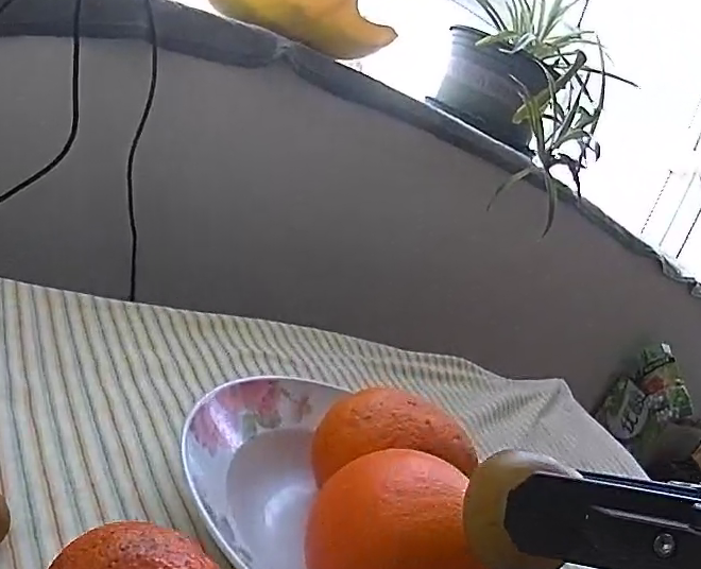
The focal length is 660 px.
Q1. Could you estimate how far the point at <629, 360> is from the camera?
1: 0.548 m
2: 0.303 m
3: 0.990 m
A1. 3

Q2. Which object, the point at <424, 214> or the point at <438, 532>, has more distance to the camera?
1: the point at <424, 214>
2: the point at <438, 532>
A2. 1

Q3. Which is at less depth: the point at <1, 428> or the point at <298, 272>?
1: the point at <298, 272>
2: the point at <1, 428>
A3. 2

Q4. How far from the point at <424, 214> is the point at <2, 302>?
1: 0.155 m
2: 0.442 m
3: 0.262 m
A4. 2

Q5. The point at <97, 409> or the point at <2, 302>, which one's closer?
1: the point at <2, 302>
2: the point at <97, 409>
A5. 2

